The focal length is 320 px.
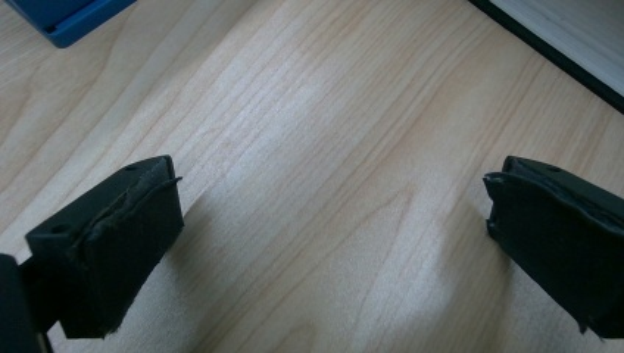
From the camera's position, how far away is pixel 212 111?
0.111 meters

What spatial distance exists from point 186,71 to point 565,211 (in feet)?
0.395

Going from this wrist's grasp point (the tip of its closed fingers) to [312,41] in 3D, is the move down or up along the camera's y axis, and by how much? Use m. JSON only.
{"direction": "up", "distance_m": 0.047}

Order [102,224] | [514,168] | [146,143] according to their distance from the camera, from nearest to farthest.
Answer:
[102,224]
[514,168]
[146,143]

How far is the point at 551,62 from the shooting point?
11.9 cm

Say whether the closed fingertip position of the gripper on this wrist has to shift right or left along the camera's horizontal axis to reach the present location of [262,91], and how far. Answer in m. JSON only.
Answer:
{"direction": "left", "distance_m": 0.022}

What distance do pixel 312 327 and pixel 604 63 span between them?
13.4 centimetres

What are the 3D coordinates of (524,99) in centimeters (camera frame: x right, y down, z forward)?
(7.6, -2.8, 11.3)

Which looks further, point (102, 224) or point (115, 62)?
point (115, 62)

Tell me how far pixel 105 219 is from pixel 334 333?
6.2 centimetres

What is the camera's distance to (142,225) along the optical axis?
68mm

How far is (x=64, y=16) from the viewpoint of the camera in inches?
4.68

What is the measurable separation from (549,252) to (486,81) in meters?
0.070

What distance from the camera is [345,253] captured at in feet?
0.306

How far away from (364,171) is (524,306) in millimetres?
59

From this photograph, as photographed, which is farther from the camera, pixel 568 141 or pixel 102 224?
pixel 568 141

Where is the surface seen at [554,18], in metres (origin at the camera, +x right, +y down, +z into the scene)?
(0.089, -0.058, 0.116)

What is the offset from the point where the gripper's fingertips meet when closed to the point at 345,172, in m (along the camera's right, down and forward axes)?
(0.006, 0.003, -0.005)

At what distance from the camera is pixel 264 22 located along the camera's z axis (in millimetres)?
126

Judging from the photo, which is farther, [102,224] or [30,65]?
[30,65]

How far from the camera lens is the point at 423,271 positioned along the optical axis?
0.300 feet

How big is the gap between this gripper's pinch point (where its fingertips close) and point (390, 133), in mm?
24

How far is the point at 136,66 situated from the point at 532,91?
145 millimetres

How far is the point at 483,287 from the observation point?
9.0 centimetres

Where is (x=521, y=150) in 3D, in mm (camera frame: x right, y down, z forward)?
(70, -9, 106)

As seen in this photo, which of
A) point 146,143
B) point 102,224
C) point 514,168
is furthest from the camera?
point 146,143

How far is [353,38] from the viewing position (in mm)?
123
